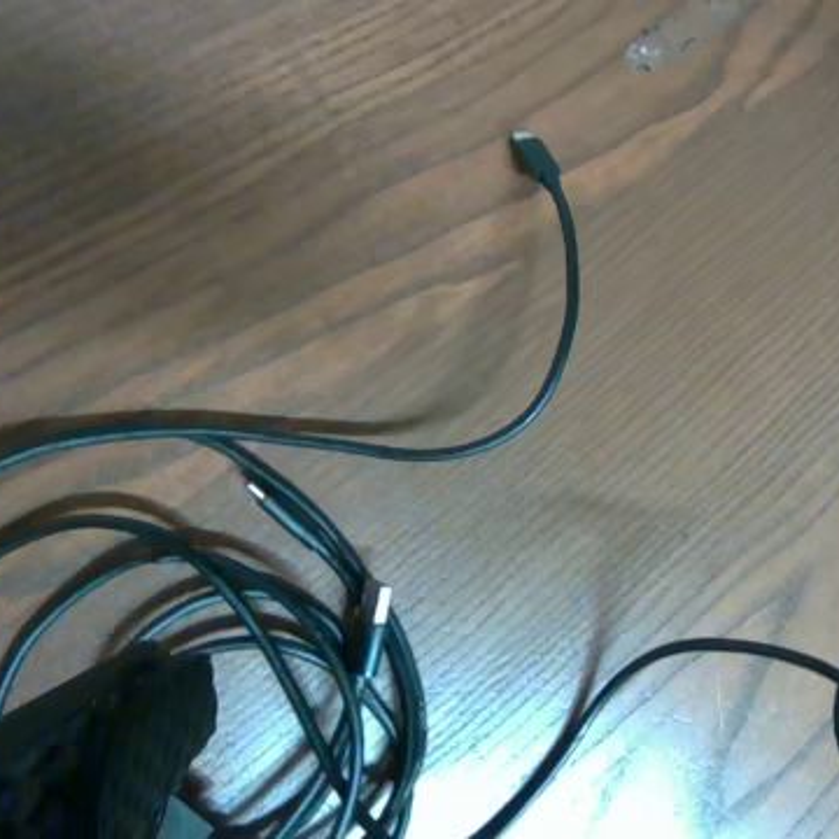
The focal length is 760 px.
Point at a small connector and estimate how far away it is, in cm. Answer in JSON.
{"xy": [537, 164], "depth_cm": 30.4}
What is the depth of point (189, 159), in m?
0.260
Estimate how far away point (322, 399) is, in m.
0.268
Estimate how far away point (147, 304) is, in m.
0.250
